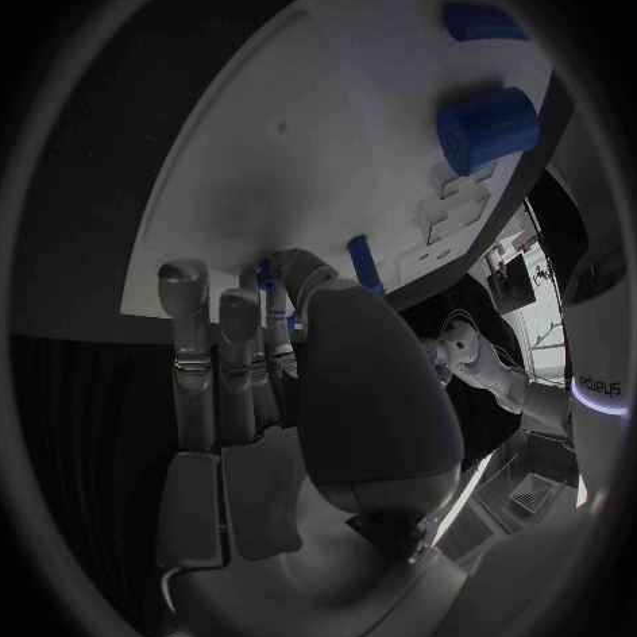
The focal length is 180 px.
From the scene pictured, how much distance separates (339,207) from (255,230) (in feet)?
0.160

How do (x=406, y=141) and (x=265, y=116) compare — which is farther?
(x=406, y=141)

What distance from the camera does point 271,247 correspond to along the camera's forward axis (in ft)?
0.363

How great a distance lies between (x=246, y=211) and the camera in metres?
0.078

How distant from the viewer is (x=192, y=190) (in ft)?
0.184

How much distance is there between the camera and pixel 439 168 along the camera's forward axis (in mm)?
98

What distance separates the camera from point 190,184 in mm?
54

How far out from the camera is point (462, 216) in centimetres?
13.3

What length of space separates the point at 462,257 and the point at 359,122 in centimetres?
39.8

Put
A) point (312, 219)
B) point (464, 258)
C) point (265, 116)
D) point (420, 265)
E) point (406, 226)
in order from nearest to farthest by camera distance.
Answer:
point (265, 116) → point (312, 219) → point (406, 226) → point (420, 265) → point (464, 258)

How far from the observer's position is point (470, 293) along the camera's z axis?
115.5 centimetres

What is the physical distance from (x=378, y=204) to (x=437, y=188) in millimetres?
54

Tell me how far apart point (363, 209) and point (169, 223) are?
0.358 ft

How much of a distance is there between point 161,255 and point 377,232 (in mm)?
159

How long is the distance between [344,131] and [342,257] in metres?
0.095

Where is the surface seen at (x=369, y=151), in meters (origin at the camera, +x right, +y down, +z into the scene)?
(0.028, -0.074, 0.083)

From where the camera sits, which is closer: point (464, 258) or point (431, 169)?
point (431, 169)

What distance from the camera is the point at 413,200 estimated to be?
0.130 meters

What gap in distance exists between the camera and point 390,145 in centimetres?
8.1

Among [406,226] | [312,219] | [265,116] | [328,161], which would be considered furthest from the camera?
[406,226]

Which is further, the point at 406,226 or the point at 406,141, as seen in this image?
the point at 406,226

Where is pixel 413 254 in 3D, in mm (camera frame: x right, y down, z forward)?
(123, -66, 213)

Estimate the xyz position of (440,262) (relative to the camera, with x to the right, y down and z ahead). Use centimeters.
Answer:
(23.0, -8.4, 29.4)
